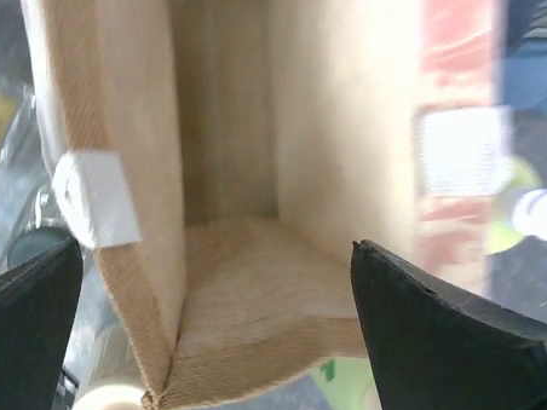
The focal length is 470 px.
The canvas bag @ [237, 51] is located 30 cm from the end effector's fingertips.
